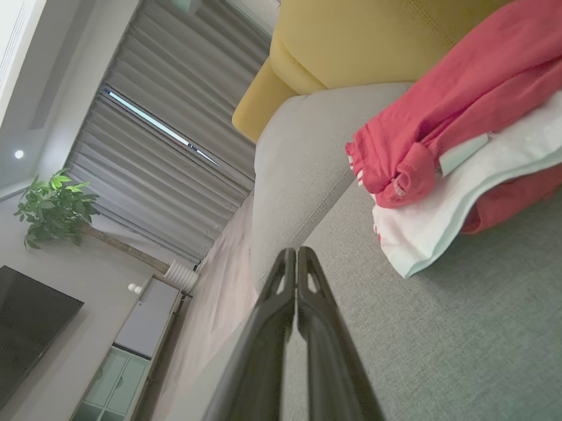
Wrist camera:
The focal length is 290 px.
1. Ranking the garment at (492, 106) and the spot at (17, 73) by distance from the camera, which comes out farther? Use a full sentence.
Seen from the camera, of the garment at (492, 106) and the spot at (17, 73) the further one is the spot at (17, 73).
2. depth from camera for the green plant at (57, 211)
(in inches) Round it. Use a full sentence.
The green plant at (57, 211) lies at roughly 115 inches from the camera.
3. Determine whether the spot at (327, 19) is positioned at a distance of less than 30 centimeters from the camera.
nope
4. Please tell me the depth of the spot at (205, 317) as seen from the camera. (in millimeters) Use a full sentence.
The camera is separated from the spot at (205, 317) by 2190 millimeters.
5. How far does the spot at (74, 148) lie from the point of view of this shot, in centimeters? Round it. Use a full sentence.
The range from the camera to the spot at (74, 148) is 357 centimeters.
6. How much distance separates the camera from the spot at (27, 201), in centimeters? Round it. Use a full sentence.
The distance between the lens and the spot at (27, 201) is 290 centimeters.
